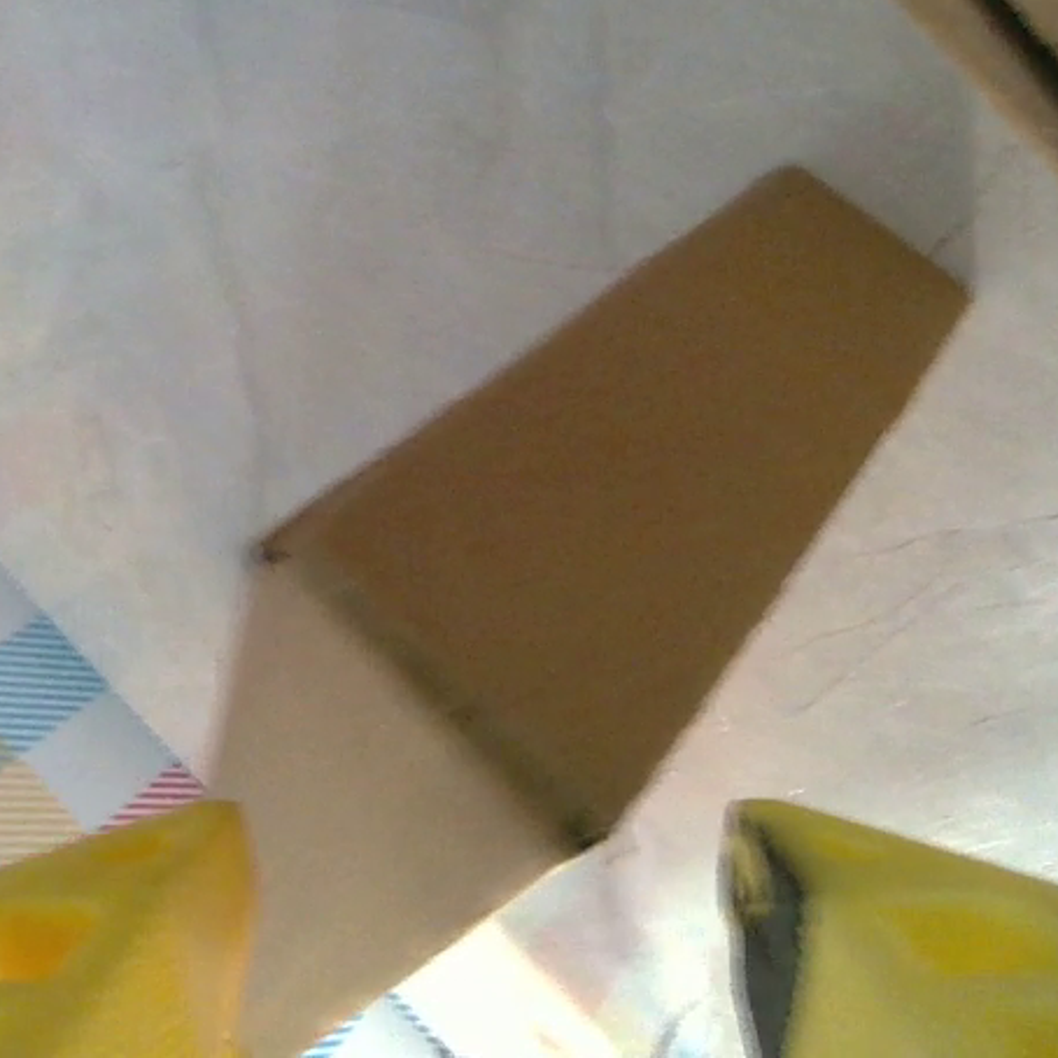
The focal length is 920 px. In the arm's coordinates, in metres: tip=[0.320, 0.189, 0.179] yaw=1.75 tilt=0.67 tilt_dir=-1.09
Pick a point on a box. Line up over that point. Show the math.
Box: pixel (490, 628)
Going straight down, the gripper lands at: (595, 715)
Offset right in the image ≈ -0.014 m
Offset up in the image ≈ 0.008 m
Image right, in the arm's axes = (cos(yaw), sin(yaw)) = (cos(1.75), sin(1.75)) = (-0.178, 0.984)
Image up, in the arm's axes = (-sin(yaw), cos(yaw)) = (-0.984, -0.178)
Move = offset right × image right + offset up × image up = -0.014 × (-0.178, 0.984) + 0.008 × (-0.984, -0.178) = (-0.005, -0.015) m
Goal = tip + move = (0.320, 0.189) + (-0.005, -0.015) = (0.315, 0.174) m
Distance to move = √((-0.005)² + (-0.015)²) = 0.016 m
Lined up before the move (within 0.02 m)? 0.016 < 0.02, so yes
